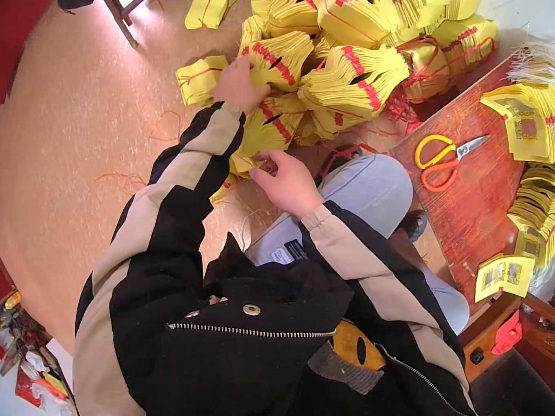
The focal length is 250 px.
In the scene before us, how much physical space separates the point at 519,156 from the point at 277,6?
690 mm

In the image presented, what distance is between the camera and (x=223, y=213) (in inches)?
36.66

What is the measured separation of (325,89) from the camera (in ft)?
1.19

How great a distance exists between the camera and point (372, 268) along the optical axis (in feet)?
1.05

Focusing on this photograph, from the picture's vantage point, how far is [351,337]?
0.29 metres

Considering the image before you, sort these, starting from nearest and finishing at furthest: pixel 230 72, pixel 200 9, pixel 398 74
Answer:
1. pixel 398 74
2. pixel 230 72
3. pixel 200 9

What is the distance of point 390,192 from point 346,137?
531 millimetres

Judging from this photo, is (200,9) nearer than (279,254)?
No

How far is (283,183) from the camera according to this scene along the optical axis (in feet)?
1.26

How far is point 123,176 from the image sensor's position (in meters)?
0.90

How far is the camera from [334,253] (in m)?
0.33

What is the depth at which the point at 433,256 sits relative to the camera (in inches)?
38.41

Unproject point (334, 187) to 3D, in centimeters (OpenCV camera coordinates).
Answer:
(9.8, -3.6, 42.4)

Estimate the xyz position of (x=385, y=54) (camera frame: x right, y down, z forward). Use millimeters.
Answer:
(184, -268, 345)

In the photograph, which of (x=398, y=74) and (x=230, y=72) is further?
(x=230, y=72)

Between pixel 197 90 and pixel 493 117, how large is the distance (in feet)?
2.76

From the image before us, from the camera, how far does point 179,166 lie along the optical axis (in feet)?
1.15

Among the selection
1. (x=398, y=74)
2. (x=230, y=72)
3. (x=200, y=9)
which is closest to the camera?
(x=398, y=74)

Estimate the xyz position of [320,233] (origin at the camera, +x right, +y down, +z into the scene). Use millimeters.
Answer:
(60, 36, 346)

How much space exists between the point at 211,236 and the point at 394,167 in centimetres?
74.6

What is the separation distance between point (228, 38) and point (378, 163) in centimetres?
75.3

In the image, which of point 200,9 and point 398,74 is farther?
point 200,9

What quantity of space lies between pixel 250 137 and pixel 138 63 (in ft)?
2.31
